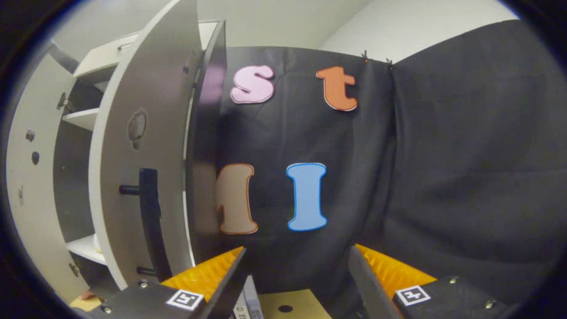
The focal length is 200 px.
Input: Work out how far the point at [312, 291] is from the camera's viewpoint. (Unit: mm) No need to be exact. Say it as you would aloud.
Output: Seven hundred forty-four millimetres
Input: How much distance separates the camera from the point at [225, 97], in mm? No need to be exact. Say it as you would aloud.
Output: Seven hundred sixty-five millimetres
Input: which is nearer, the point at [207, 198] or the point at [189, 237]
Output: The point at [189, 237]
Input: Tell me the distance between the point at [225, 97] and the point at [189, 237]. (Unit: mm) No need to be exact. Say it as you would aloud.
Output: Six hundred forty-eight millimetres
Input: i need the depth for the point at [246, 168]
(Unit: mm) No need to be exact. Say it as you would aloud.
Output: Seven hundred forty-six millimetres
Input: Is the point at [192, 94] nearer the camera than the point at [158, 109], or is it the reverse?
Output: The point at [158, 109]
